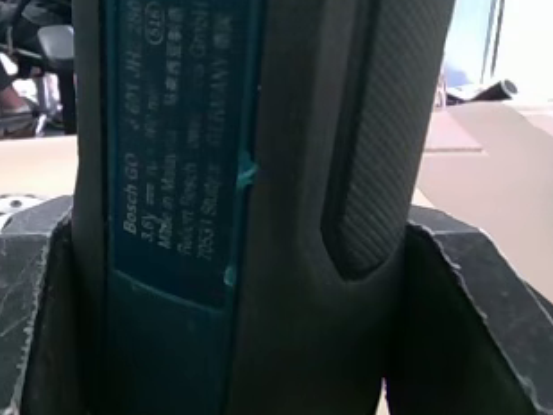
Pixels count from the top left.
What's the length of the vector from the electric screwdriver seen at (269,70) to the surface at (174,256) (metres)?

0.020 metres

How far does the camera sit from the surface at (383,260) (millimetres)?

73 millimetres

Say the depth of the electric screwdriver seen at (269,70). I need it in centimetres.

5.7 centimetres

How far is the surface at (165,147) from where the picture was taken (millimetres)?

62 millimetres

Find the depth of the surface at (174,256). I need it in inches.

2.6 inches

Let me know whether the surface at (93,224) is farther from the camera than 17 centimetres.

no

